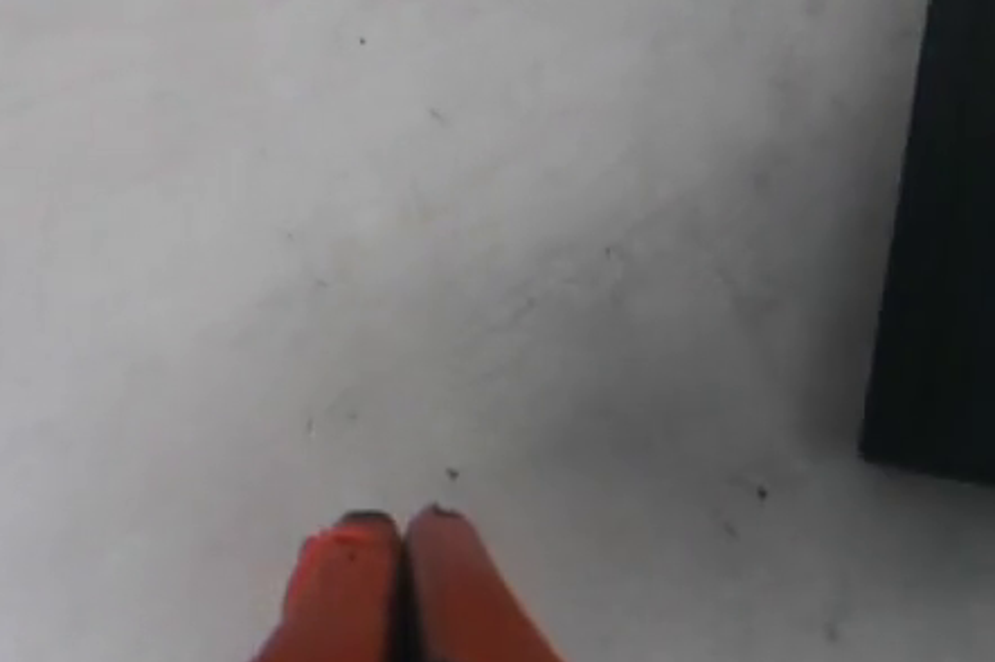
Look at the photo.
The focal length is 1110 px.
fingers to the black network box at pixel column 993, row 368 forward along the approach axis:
3.2 cm.
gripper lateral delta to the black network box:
Right 7.6 cm.
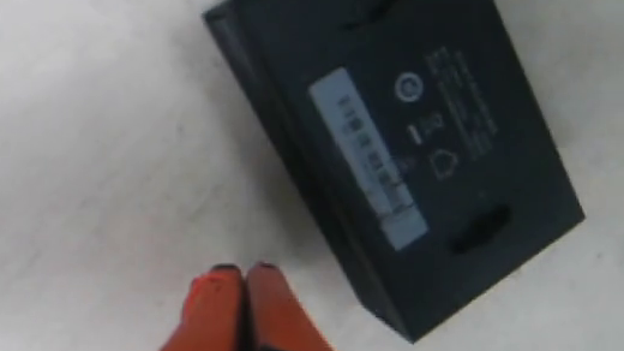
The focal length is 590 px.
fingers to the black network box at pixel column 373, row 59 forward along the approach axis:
1.1 cm.
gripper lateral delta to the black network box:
Right 2.4 cm.
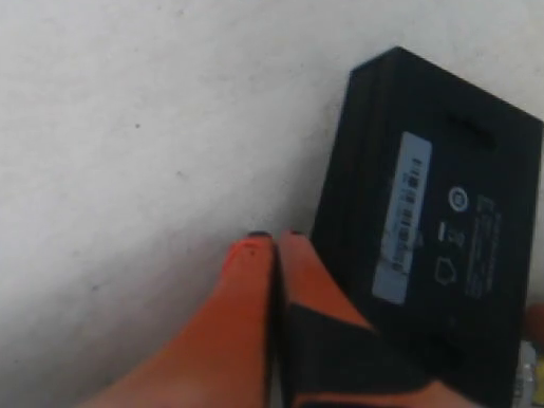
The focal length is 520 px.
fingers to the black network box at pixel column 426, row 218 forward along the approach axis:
0.6 cm.
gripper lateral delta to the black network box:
Right 3.4 cm.
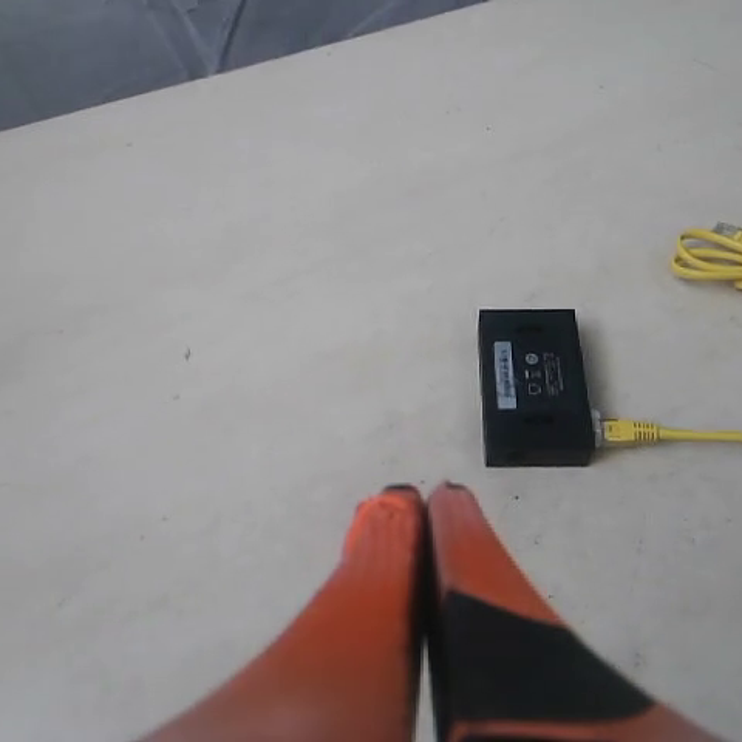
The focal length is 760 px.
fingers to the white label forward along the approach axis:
27.7 cm.
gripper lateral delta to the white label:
Right 4.3 cm.
